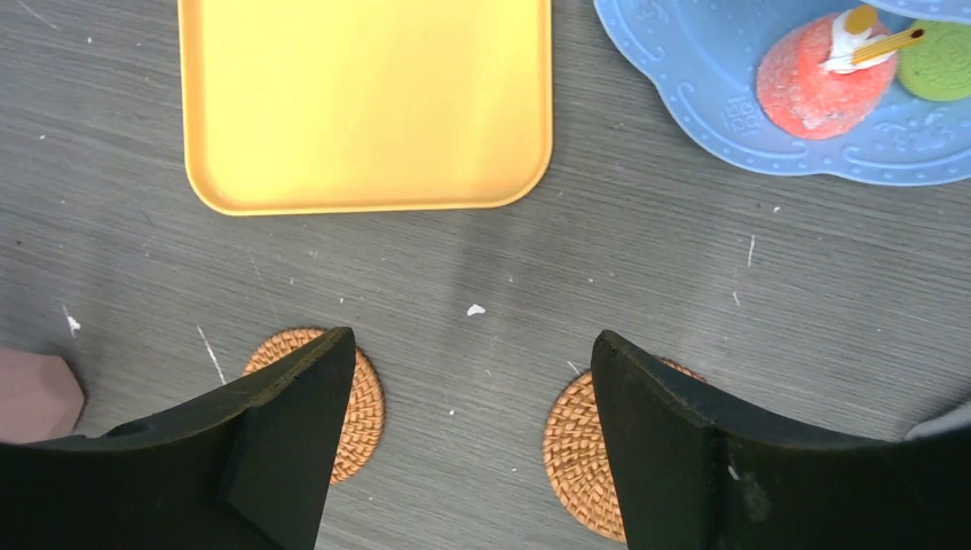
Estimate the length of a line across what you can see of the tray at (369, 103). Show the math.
Physical size ≈ 22.3 cm
Opposite edges: (183, 107), (551, 107)
Apparent size = 551 − 183 = 368 px
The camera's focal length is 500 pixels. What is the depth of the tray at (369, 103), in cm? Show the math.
Depth = focal length × physical size ÷ apparent size = 500 × 22.3 ÷ 368 = 30.3 cm
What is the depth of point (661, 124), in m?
0.266
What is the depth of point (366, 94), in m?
0.289
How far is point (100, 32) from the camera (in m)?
0.317
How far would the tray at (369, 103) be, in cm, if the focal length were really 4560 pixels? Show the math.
Depth = focal length × physical size ÷ apparent size = 4560 × 22.3 ÷ 368 = 276.3 cm
